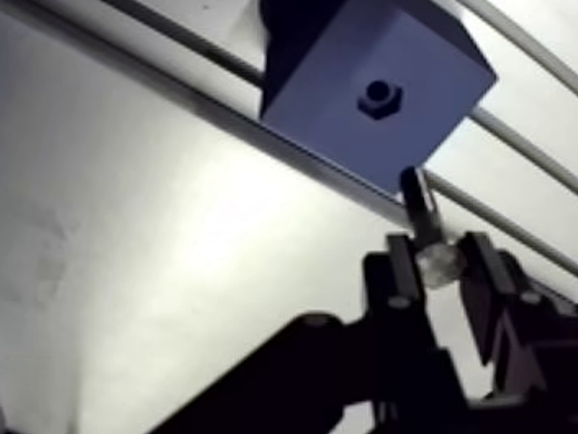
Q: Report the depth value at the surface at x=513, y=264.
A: 15.7 centimetres.
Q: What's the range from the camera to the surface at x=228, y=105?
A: 34.2 centimetres.
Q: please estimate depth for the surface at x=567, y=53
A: 31.5 centimetres.
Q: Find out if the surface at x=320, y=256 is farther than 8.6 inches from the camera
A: Yes.
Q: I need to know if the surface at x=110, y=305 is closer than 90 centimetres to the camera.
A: Yes.
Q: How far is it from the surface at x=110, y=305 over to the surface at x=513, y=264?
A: 32.2 centimetres.
